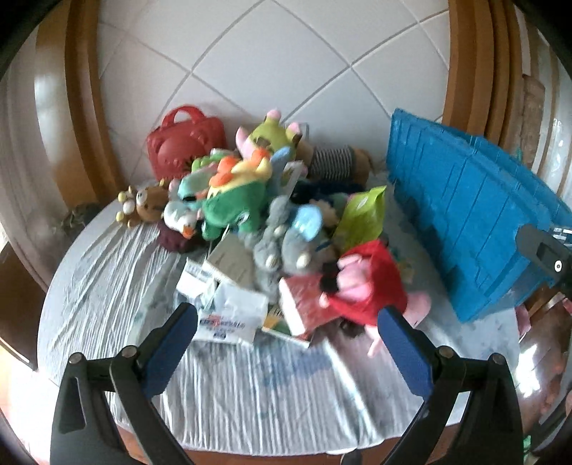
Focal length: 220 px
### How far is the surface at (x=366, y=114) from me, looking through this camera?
The range from the camera to the surface at (x=366, y=114) is 73.0 cm.

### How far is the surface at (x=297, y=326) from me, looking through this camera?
The range from the camera to the surface at (x=297, y=326) is 31.7 cm.

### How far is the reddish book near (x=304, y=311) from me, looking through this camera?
The range from the camera to the reddish book near (x=304, y=311) is 30.6 cm.

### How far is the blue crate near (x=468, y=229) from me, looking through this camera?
The range from the camera to the blue crate near (x=468, y=229) is 28.4 cm.

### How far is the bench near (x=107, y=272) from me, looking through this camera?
The range from the camera to the bench near (x=107, y=272) is 45.0 cm.

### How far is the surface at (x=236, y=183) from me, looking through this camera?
The range from the camera to the surface at (x=236, y=183) is 35.4 cm.

